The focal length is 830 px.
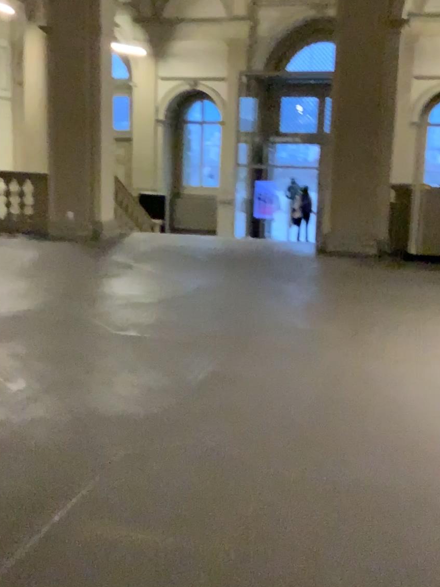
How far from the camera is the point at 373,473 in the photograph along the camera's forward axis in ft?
13.1

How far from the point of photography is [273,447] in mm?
4283

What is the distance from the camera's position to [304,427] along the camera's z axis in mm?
4571

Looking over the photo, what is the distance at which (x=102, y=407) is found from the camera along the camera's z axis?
15.6 ft

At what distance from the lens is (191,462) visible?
13.3 ft

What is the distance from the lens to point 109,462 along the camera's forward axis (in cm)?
400
